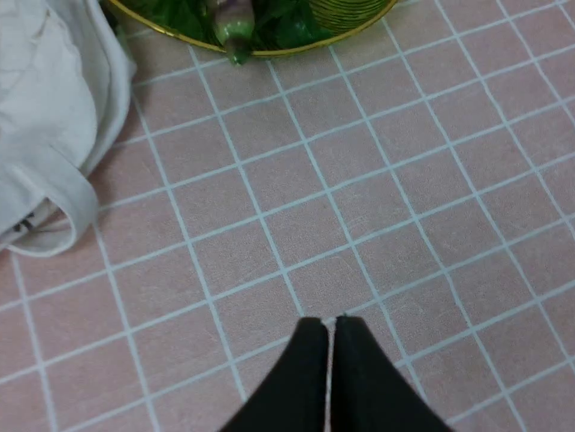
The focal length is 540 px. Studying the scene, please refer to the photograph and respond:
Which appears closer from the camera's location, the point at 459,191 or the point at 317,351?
the point at 317,351

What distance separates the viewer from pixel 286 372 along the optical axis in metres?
0.09

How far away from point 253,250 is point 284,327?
0.05m

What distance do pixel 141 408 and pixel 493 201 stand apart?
24.7 centimetres

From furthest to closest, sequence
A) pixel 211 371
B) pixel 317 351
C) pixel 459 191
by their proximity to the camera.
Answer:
pixel 459 191 → pixel 211 371 → pixel 317 351

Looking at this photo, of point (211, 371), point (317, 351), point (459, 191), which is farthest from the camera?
point (459, 191)

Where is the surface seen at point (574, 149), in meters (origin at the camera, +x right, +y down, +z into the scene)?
(0.200, -0.046, 0.368)

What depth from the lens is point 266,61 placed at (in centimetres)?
37.4

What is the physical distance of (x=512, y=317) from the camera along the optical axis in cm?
32.3

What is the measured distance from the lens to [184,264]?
321mm

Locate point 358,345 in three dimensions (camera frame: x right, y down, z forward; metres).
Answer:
(0.013, 0.024, 0.099)

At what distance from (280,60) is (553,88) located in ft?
0.65

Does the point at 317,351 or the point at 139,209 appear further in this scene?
the point at 139,209

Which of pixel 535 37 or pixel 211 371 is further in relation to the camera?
pixel 535 37

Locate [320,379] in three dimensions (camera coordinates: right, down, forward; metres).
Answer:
(0.005, 0.027, 0.089)

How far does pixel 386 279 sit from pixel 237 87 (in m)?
0.16

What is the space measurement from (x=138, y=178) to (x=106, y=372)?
11.5 cm

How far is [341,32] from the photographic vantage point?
363 mm

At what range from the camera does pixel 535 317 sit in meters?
0.32

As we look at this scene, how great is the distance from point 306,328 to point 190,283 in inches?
8.58

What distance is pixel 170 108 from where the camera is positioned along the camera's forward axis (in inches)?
14.09

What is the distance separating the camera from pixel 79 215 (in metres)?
0.30

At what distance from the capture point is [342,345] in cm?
10.1
